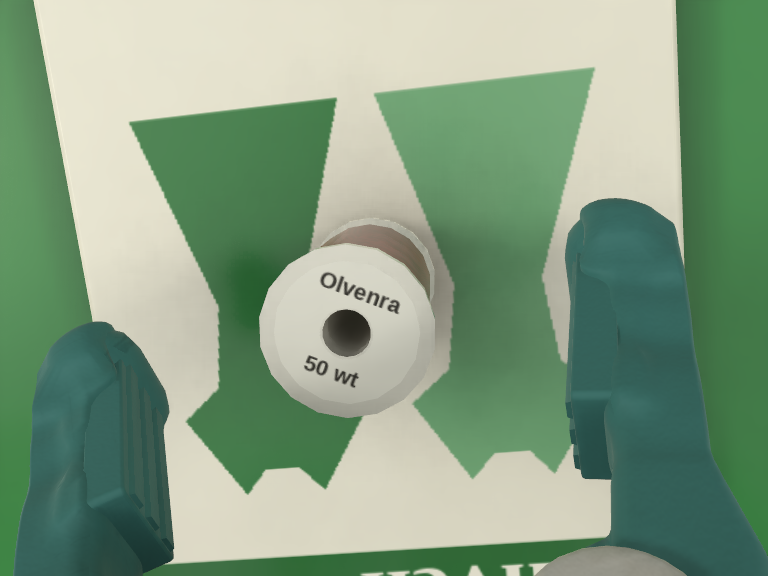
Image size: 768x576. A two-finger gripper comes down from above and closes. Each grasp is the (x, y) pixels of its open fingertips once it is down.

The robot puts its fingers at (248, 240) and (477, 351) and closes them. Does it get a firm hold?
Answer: Yes

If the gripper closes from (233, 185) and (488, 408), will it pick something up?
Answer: Yes

